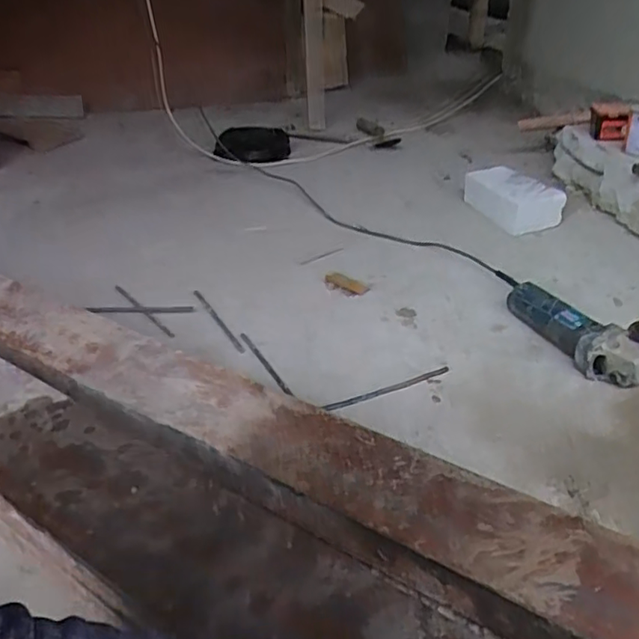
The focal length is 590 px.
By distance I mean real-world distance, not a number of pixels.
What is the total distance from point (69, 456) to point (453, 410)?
19.52 inches

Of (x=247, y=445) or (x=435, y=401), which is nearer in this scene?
(x=247, y=445)

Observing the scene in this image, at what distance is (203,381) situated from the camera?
73.7 cm

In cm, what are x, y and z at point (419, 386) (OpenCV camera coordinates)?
(14.5, 9.7, 85.5)

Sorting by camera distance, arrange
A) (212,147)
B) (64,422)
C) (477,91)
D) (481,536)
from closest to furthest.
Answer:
(481,536) < (64,422) < (212,147) < (477,91)

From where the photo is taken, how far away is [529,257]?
1.146 metres

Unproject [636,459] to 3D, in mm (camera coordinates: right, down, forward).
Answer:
(390, 172, 725)

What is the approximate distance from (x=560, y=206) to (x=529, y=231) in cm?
7.5

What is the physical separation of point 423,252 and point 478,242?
6.10 inches

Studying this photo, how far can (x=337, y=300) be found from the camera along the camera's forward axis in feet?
3.500

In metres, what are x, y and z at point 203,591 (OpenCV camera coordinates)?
(-0.089, 0.207, 0.449)

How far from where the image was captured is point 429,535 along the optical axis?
0.551 metres

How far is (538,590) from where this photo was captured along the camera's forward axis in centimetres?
50.1

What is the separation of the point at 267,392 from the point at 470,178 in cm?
82.3

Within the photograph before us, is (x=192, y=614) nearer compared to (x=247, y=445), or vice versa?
(x=192, y=614)

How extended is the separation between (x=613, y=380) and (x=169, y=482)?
2.055 ft

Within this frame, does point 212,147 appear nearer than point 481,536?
No

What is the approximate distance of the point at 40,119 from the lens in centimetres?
174.2

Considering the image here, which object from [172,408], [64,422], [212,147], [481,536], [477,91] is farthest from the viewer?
[477,91]

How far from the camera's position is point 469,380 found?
86.0 centimetres

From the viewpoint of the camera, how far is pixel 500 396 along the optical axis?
2.726ft

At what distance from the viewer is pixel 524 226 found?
3.940 ft

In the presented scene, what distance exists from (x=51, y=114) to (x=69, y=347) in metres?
1.216
